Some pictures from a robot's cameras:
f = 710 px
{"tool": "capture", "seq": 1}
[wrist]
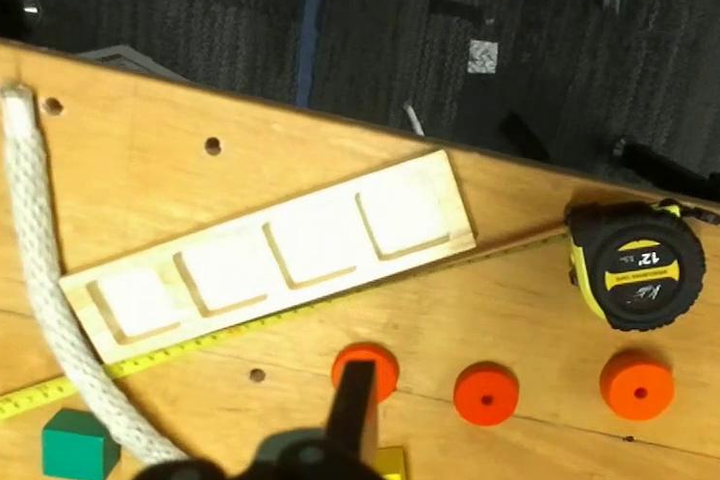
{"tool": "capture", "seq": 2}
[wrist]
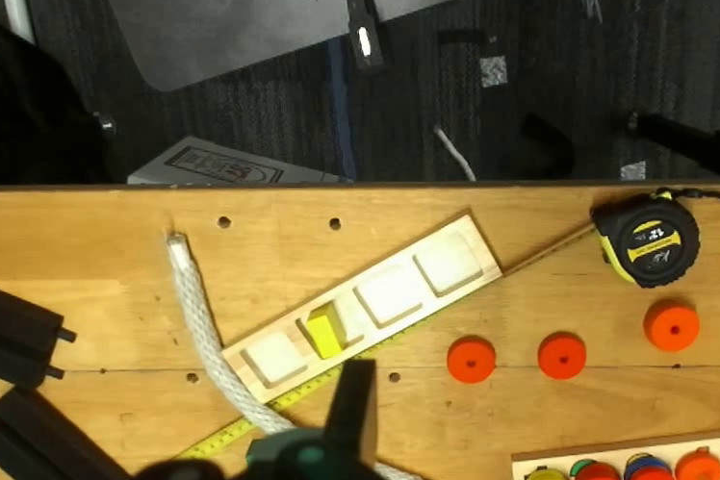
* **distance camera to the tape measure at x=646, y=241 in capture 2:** 47 cm
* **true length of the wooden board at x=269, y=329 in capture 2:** 22 cm
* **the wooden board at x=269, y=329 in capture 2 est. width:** 5 cm
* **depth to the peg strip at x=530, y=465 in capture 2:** 57 cm
